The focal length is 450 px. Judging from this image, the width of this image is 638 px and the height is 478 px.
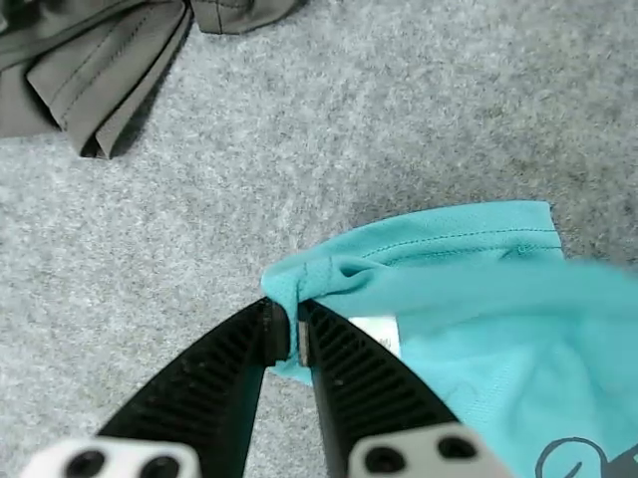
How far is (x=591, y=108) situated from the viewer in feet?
0.59

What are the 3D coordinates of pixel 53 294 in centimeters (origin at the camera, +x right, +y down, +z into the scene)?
(-11.6, 2.8, 20.9)

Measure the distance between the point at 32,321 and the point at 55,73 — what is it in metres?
0.12

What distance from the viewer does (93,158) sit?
192 millimetres

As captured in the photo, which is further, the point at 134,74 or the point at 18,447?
the point at 18,447

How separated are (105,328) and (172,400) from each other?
0.464ft

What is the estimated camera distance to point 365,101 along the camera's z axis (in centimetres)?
18.3

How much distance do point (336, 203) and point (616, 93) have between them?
118 mm

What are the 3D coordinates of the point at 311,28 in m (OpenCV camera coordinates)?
(0.002, -0.080, 0.177)

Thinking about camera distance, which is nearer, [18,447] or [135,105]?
[135,105]

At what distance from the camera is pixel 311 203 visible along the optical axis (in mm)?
193

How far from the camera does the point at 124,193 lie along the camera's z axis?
196 mm

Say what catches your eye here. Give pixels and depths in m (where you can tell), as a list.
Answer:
- olive shirt [91,60]: 0.168 m
- teal shirt [459,289]

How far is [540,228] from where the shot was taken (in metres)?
0.18

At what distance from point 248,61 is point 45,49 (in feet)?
0.24

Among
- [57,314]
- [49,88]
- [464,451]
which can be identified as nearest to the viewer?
[464,451]

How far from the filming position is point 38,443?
0.23m

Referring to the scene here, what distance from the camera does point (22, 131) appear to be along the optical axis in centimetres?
18.2
